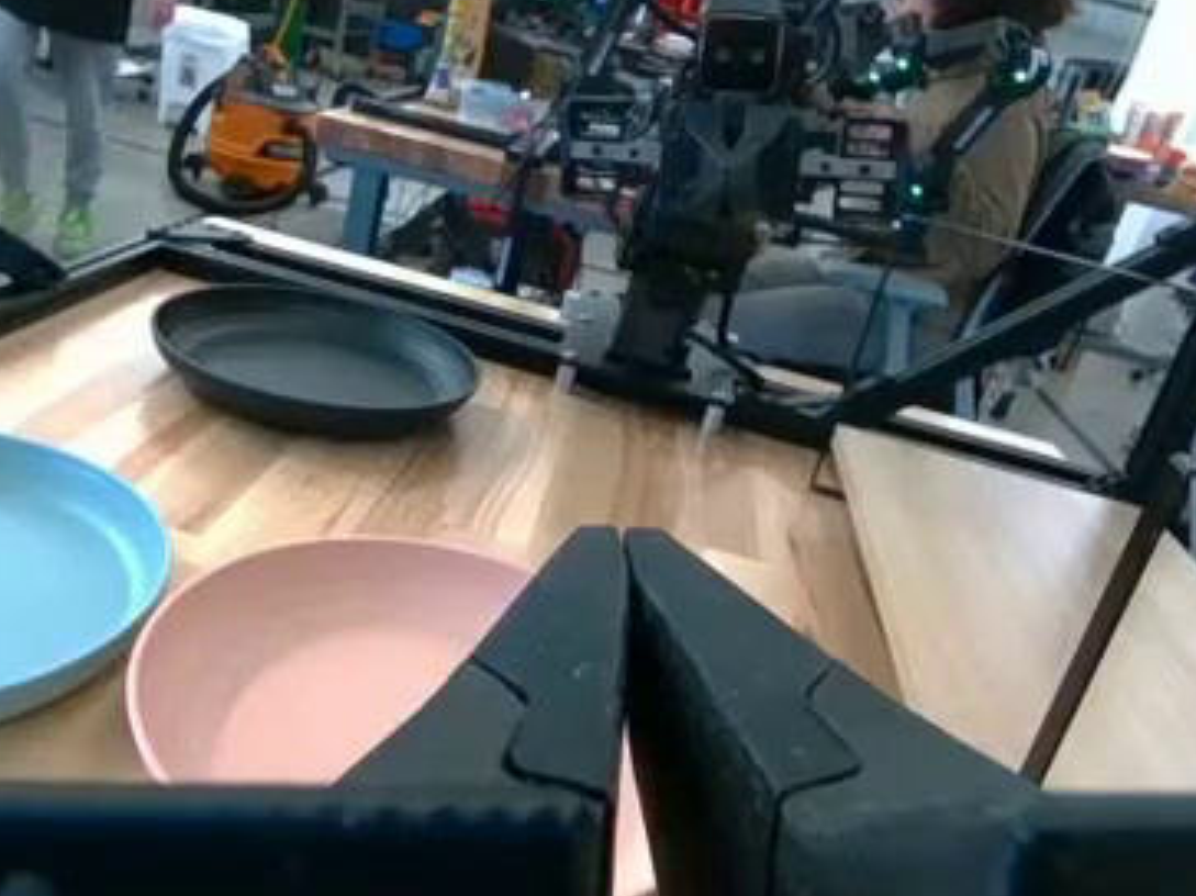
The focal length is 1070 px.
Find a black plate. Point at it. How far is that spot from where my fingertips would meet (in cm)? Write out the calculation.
Where the fingertips would meet: pixel (633, 576), depth ≈ 11.0 cm
Black plate: pixel (317, 364), depth ≈ 66.6 cm
Ahead = object depth - fingertip depth = 66.6 - 11.0 = 55.6 cm
Right of the fingertips ≈ -14.5 cm
Down from the fingertips ≈ -3.5 cm
Total distance = √(ahead² + right² + down²) = √(55.6² + (-14.5)² + (-3.5)²) = 57.6 cm
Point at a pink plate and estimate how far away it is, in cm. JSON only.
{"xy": [311, 640], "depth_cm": 41.5}
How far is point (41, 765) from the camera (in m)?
0.325
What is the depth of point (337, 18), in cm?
443.8
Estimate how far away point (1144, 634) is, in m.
0.484
